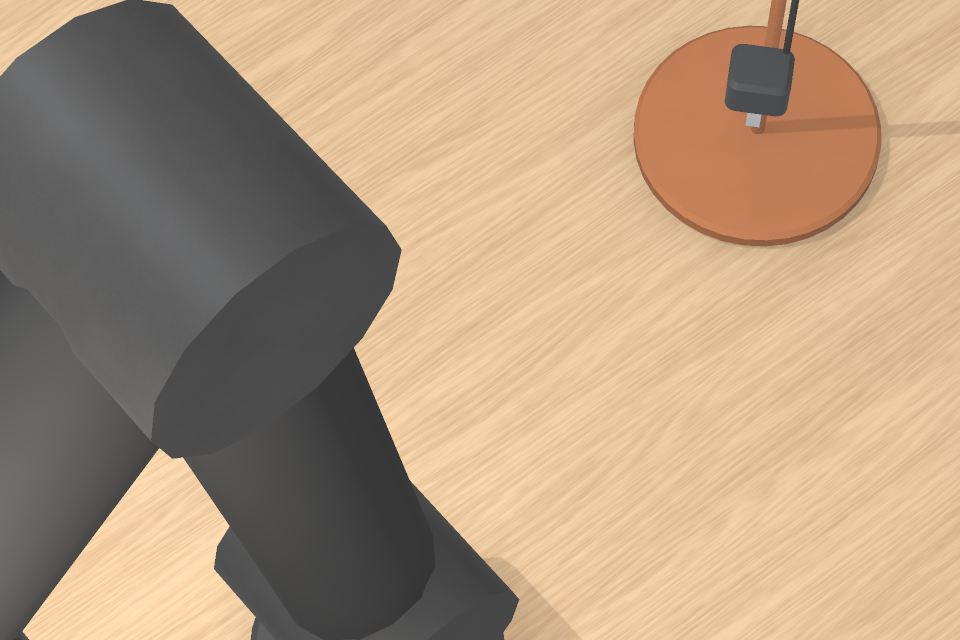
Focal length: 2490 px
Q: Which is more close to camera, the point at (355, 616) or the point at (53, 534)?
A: The point at (53, 534).
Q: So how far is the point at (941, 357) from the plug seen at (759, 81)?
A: 0.41 m.
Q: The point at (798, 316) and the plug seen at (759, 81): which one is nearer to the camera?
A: The plug seen at (759, 81).
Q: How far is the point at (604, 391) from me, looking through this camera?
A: 1.45 m.
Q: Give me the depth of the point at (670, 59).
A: 1.53 m.
